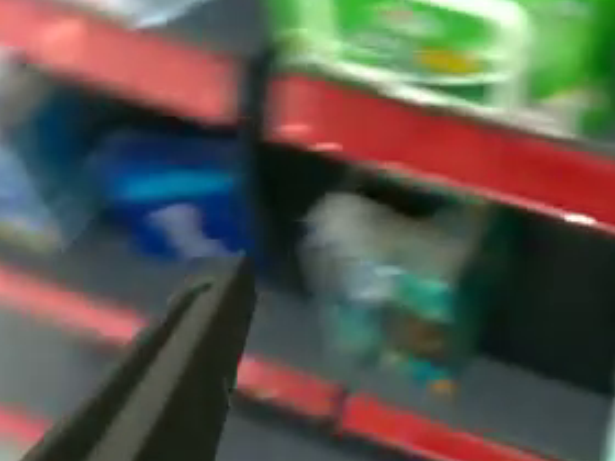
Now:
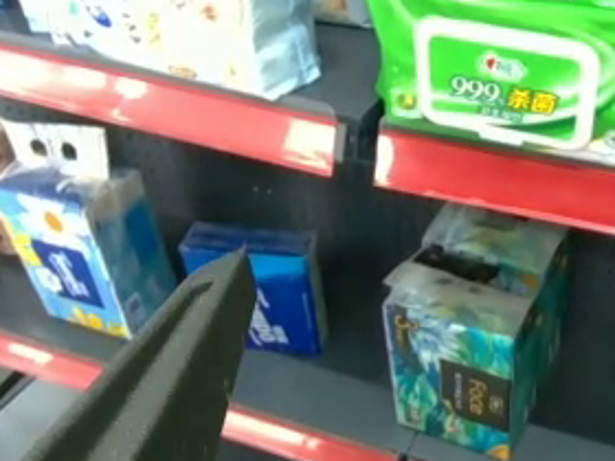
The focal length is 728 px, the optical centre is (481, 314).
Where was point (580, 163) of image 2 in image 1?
[509, 130]
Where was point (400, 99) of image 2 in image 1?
[296, 42]
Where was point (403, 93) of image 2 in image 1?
[298, 35]
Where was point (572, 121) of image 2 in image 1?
[496, 87]
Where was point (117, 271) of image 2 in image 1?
[30, 179]
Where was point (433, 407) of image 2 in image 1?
[371, 340]
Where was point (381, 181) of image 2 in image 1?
[282, 132]
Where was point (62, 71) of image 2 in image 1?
out of view
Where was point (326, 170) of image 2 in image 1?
[221, 117]
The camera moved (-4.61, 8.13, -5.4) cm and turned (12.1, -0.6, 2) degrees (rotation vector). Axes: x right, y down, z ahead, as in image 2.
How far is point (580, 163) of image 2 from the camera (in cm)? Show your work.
Same point in image 1: (509, 130)
Lens distortion: small
With the camera's turn undone = (509, 130) rotated by (-12.1, 0.6, -2) degrees = (512, 286)
Disparity in y = 286 - 163 = 123 px
Pixels from centre = 286 - 314 = -28 px
Depth = (focal length × move down - pixels from centre × move ahead) / disparity = (728 × 8.13 - (-28) × (-5.4)) / 123 = (5918.64 - 151.2) / 123 = 5767.44 / 123 = 46.9 cm
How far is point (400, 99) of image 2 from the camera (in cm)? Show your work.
Same point in image 1: (296, 42)
Lens distortion: small
With the camera's turn undone = (296, 42) rotated by (-12.1, 0.6, -2) degrees = (307, 213)
Disparity in y = 213 - 99 = 114 px
Pixels from centre = 213 - 314 = -101 px
Depth = (focal length × move down - pixels from centre × move ahead) / disparity = (728 × 8.13 - (-101) × (-5.4)) / 114 = (5918.64 - 545.4) / 114 = 5373.24 / 114 = 47.1 cm
